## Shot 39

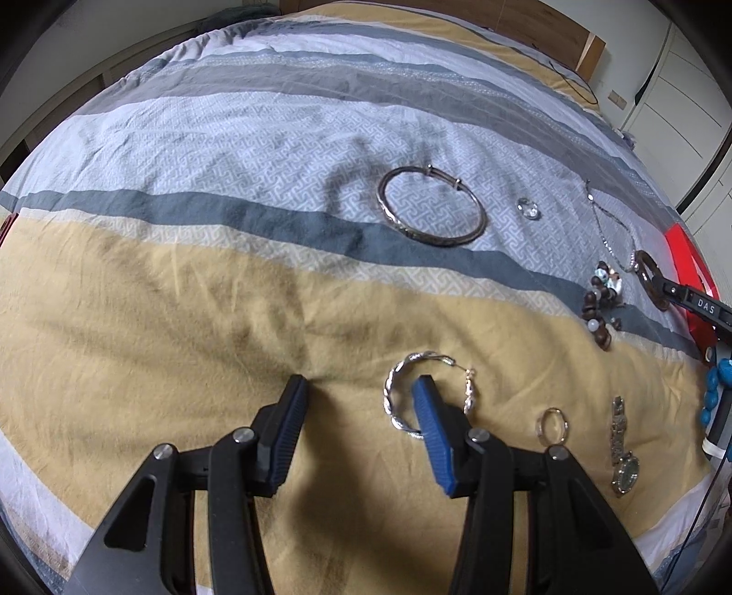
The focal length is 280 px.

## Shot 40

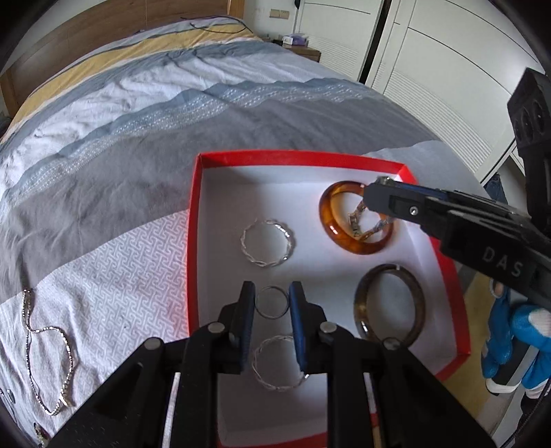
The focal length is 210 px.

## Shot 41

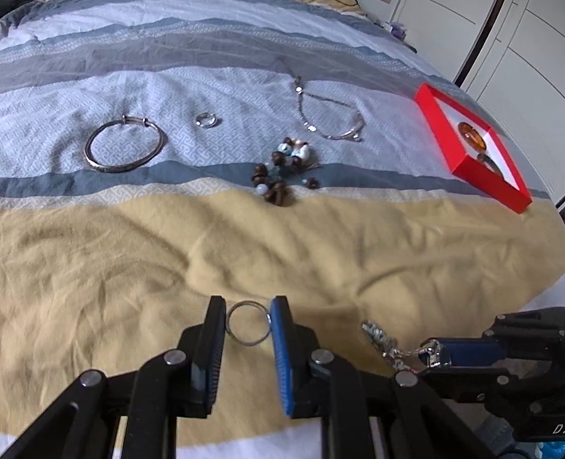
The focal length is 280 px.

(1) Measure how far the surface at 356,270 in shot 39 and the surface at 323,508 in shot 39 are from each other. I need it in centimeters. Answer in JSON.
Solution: {"answer_cm": 10.3}
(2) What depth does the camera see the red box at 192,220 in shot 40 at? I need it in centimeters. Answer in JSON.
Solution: {"answer_cm": 12.4}
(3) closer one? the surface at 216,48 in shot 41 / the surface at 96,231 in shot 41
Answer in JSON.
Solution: {"answer": "surface at 96,231 in shot 41"}
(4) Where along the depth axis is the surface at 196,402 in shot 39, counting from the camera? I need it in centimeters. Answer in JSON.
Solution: {"answer_cm": 9.3}
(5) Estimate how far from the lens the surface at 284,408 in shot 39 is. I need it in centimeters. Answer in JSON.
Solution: {"answer_cm": 8.7}
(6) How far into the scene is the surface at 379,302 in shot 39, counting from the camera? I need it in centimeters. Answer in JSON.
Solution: {"answer_cm": 12.4}
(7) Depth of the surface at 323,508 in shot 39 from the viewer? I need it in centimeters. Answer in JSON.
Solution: {"answer_cm": 8.3}
